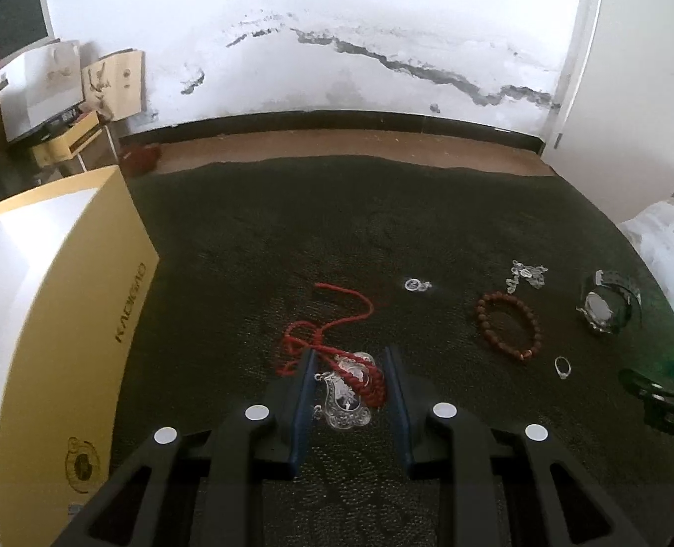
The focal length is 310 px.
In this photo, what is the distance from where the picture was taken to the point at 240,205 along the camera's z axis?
0.312 meters

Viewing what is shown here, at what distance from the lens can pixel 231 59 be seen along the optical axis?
1.087 meters

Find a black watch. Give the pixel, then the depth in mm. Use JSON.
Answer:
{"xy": [606, 304], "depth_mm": 220}

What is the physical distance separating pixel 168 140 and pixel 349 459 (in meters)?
1.700

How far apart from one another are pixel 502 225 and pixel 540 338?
149 mm

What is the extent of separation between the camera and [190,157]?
49.18 inches

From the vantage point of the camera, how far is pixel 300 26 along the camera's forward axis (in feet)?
3.313

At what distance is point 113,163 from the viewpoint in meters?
1.097

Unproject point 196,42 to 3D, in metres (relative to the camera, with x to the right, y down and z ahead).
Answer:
(-0.650, -1.059, 0.980)

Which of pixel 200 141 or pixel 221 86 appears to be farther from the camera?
pixel 200 141

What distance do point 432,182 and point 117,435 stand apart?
0.416 meters

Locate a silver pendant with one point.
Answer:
[346, 401]

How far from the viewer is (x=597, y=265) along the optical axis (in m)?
0.283

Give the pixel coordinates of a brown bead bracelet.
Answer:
(509, 326)

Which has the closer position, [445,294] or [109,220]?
[109,220]

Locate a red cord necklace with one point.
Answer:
[371, 385]

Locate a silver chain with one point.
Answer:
[527,274]

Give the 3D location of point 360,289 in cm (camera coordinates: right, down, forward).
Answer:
(1.9, 1.3, 24.8)

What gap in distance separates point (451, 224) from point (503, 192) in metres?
0.132

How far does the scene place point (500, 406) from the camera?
183 millimetres

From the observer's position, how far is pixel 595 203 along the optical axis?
1.102 m

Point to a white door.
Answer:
(643, 57)

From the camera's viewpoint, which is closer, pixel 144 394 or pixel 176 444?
pixel 176 444
